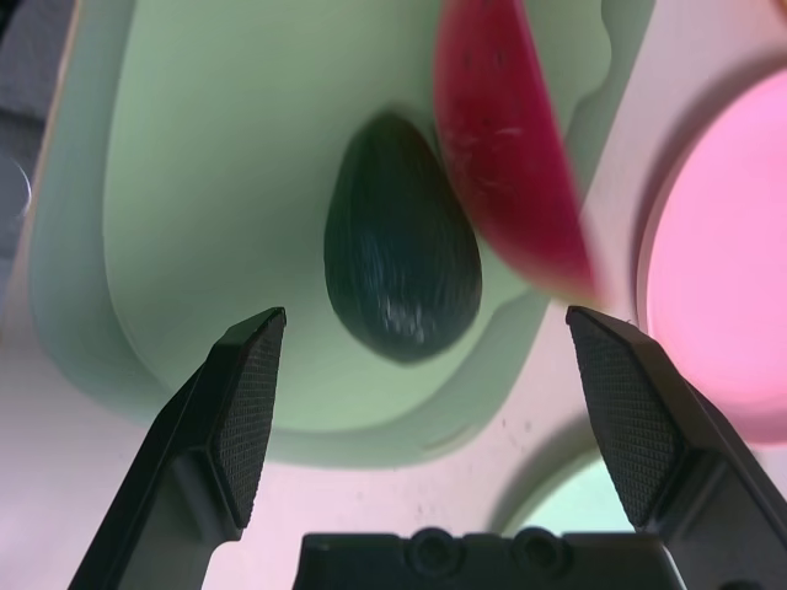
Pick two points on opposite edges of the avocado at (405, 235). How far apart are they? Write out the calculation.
Physical span: about 6.1 cm
Endpoints: (325, 275), (461, 209)
Apparent span = sqrt((461 - 325)^2 + (275 - 209)^2) = 151 px
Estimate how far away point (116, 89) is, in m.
0.179
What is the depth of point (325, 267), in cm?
20.4
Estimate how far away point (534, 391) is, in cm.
23.7
